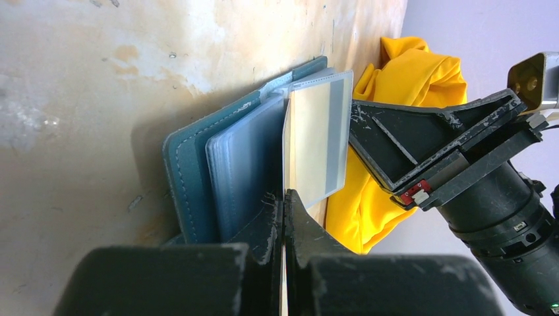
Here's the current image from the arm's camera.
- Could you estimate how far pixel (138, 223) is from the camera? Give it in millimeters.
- 94 millimeters
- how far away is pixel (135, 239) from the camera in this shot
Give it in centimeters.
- 9 centimeters
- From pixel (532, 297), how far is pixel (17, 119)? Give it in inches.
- 11 inches
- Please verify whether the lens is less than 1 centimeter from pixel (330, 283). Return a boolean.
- False
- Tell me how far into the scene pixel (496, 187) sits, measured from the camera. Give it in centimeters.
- 18 centimeters
